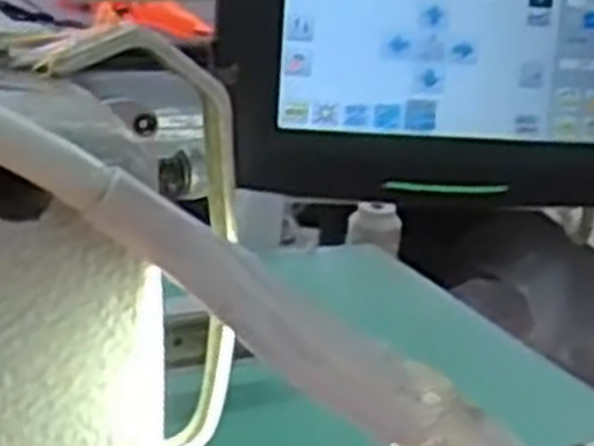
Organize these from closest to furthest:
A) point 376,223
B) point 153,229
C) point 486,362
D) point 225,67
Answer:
point 153,229
point 225,67
point 486,362
point 376,223

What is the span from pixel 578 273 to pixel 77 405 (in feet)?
3.845

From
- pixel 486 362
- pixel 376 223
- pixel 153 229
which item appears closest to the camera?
pixel 153 229

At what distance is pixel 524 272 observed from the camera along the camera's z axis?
4.237 ft

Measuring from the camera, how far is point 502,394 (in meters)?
0.801

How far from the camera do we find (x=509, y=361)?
79.6 centimetres

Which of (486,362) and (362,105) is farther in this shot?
(486,362)

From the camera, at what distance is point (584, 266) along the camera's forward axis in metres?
1.289

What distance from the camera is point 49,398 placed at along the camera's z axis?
184 mm

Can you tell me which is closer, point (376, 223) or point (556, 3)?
point (556, 3)

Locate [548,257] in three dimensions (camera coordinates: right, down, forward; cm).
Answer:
(31.0, 4.3, 128.9)

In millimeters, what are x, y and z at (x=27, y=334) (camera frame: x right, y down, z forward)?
(-45, 19, 180)

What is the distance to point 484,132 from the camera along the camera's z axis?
460mm

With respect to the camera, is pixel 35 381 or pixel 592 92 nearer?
pixel 35 381

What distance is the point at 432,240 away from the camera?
1.324 m

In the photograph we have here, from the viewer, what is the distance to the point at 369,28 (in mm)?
443

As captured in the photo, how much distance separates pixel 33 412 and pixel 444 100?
0.986 feet

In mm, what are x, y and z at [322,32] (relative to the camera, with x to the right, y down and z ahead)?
(11, -79, 440)

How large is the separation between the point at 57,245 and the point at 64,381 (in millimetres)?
24

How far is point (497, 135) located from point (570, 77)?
41 mm

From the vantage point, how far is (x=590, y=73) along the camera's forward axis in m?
0.462

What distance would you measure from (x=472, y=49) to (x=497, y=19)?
1.7 centimetres

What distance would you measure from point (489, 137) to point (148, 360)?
297 mm
